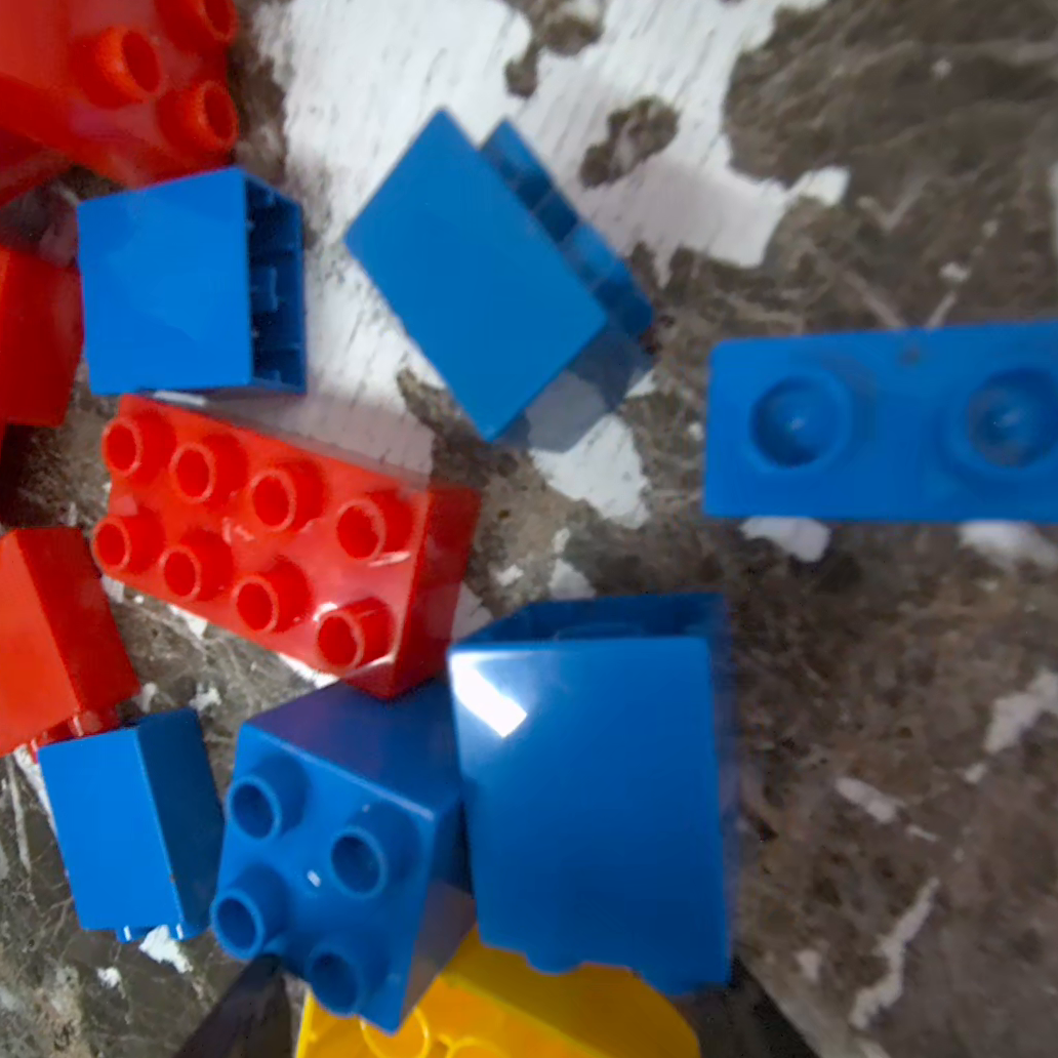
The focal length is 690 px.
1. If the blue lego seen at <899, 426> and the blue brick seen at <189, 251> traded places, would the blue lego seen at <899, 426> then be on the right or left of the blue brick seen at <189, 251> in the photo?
left
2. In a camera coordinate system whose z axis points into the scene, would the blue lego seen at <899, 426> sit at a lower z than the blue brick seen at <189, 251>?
yes
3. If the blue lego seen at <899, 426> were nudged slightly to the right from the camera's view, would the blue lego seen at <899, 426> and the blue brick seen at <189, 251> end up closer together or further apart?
further apart
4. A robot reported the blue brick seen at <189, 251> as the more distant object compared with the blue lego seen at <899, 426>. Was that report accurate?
yes
